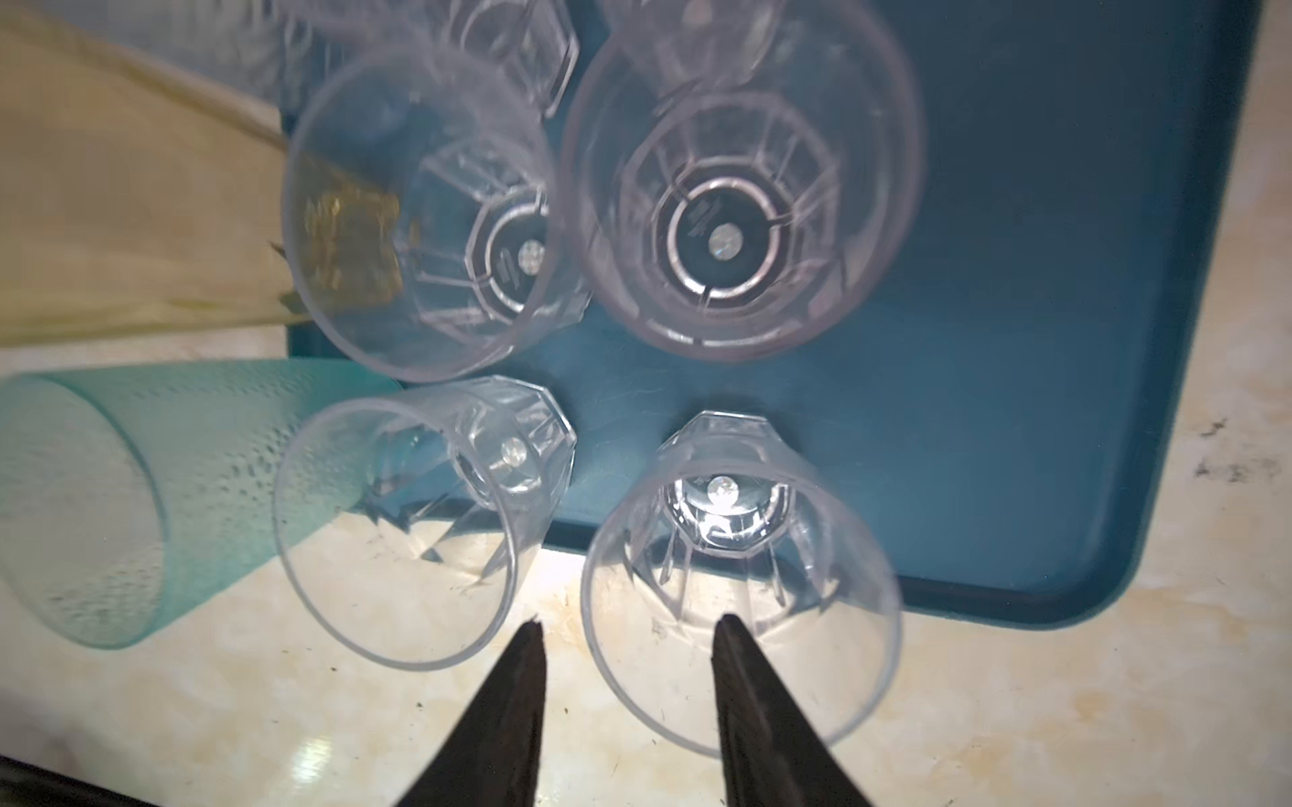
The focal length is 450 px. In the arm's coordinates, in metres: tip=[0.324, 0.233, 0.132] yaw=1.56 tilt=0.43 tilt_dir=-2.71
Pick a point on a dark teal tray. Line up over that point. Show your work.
Dark teal tray: pixel (1013, 349)
Spot straight below the gripper: (680, 490)
Error right in the image ≈ 0.133 m
Error up in the image ≈ 0.059 m
Image right, in the arm's axes = (cos(yaw), sin(yaw)) = (cos(1.56), sin(1.56)) = (0.011, 1.000)
Image up, in the arm's axes = (-sin(yaw), cos(yaw)) = (-1.000, 0.011)
Move = error right × image right + error up × image up = 0.133 × (0.011, 1.000) + 0.059 × (-1.000, 0.011) = (-0.058, 0.134) m
New position = tip + move = (0.324, 0.233) + (-0.058, 0.134) = (0.266, 0.367) m
Length of the move = √((-0.058)² + 0.134²) = 0.146 m
Lined up to begin with (within 0.02 m)? 0.146 ≥ 0.02, so no
